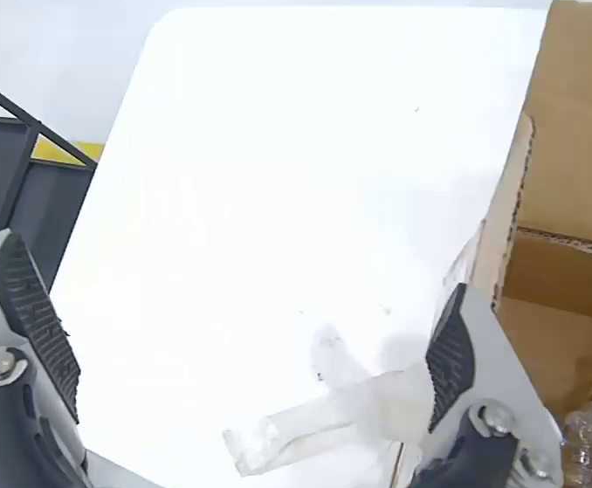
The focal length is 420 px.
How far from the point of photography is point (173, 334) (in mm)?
451

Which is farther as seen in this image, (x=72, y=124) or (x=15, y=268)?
(x=72, y=124)

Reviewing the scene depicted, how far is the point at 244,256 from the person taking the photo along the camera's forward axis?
1.525 feet

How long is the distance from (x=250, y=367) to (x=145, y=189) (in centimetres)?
25.7

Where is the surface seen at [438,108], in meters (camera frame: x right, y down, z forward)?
(0.149, -0.143, 0.474)

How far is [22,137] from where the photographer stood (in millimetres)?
974

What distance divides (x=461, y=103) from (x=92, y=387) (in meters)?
0.511

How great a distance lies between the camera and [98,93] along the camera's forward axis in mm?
1394

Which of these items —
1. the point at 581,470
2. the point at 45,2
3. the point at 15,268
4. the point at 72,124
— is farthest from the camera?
the point at 45,2

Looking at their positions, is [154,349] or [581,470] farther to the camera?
[154,349]

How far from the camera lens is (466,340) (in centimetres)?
10.4

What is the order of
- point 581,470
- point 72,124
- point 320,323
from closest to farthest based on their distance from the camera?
point 581,470, point 320,323, point 72,124

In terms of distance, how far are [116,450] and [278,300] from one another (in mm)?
241

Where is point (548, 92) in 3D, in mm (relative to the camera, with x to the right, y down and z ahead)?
(131, -79, 238)

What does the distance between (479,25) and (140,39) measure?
1296 millimetres

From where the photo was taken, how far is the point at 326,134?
0.489 meters

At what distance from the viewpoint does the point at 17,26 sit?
160.3cm

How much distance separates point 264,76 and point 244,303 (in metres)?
0.284

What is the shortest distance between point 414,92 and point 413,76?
20 millimetres

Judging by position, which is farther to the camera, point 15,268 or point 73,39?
point 73,39

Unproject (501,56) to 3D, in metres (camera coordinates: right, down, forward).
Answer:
(0.215, -0.197, 0.476)

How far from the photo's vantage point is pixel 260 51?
0.538 meters

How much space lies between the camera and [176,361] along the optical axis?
1.447ft
